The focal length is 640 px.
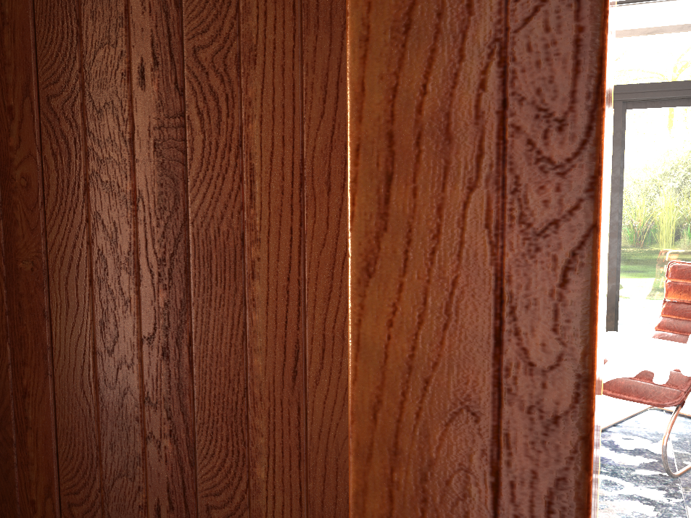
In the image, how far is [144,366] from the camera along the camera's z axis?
125cm

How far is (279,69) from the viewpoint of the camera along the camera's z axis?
3.53 feet

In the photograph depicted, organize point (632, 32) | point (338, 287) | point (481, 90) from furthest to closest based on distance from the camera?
1. point (632, 32)
2. point (338, 287)
3. point (481, 90)

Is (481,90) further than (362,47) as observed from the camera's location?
No

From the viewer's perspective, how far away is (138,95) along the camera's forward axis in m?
1.19

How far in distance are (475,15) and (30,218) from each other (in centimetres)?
120

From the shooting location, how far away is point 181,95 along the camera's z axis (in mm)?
1156

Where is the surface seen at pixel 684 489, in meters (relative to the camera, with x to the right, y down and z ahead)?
(1.51, 1.02, 2.87)

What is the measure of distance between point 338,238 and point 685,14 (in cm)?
411

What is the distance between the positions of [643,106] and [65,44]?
13.3ft

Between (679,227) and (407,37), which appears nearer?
(407,37)

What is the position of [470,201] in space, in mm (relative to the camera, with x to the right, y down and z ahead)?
(74, -34, 382)

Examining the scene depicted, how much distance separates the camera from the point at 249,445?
1.17 m

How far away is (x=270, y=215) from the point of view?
1110 millimetres

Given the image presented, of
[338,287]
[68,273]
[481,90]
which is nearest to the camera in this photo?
[481,90]

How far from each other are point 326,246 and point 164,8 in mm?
525

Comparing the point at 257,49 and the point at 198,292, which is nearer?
the point at 257,49

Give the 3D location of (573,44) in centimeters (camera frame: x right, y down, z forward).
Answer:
(12, -12, 35)

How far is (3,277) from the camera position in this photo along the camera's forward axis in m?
1.37

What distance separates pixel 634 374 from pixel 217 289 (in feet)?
8.51

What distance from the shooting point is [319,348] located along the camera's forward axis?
3.60 ft

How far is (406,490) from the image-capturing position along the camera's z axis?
42cm

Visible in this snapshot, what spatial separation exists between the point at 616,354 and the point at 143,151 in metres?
2.81
